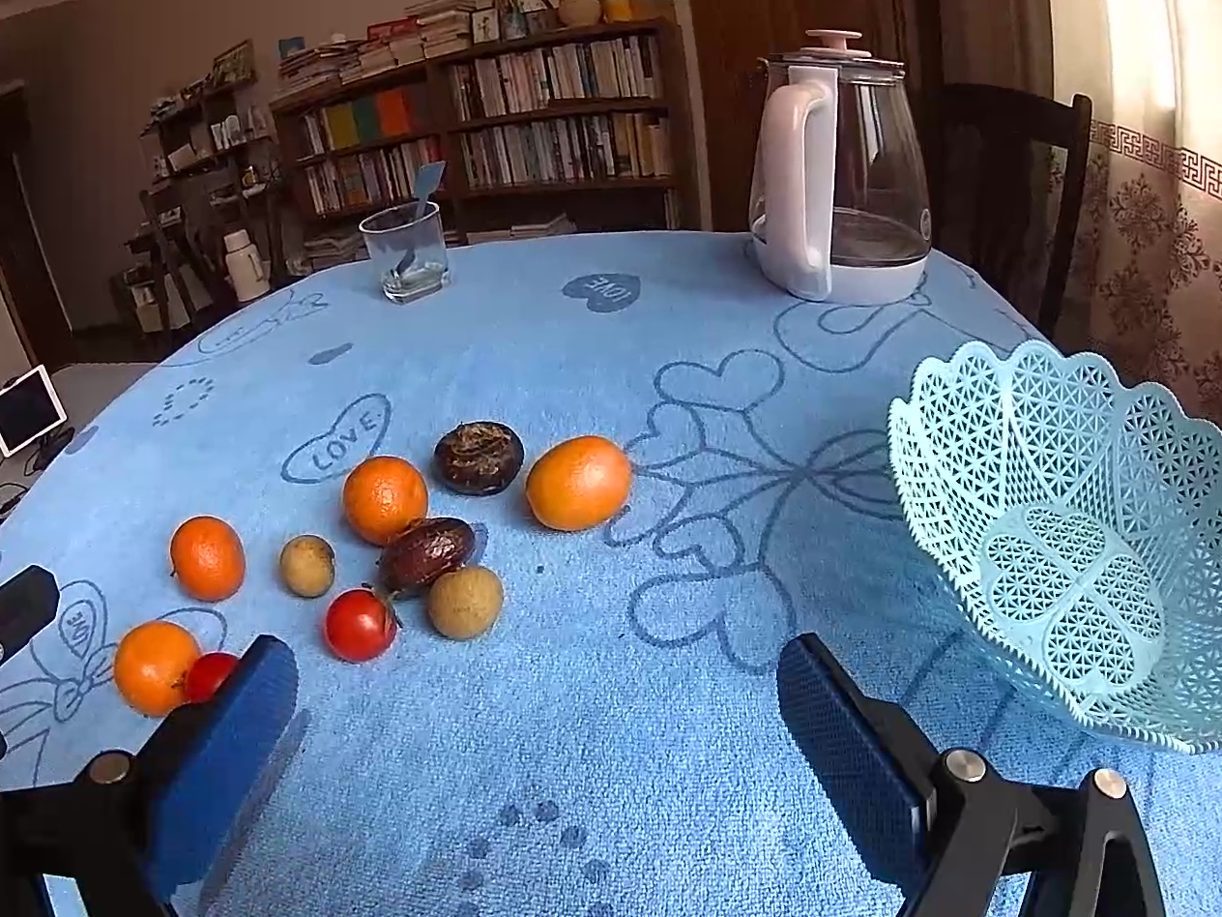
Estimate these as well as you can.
> Suppose the picture is mirrored left-to-right. Is the tomato @ (x=357, y=628) then to the left or right of the fruit @ (x=577, y=484)? Answer in JSON.
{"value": "right"}
> With col = 1 - int(2 * x / width), which index would the tomato @ (x=357, y=628) get, column 1 or column 0? Answer in JSON.
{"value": "column 1"}
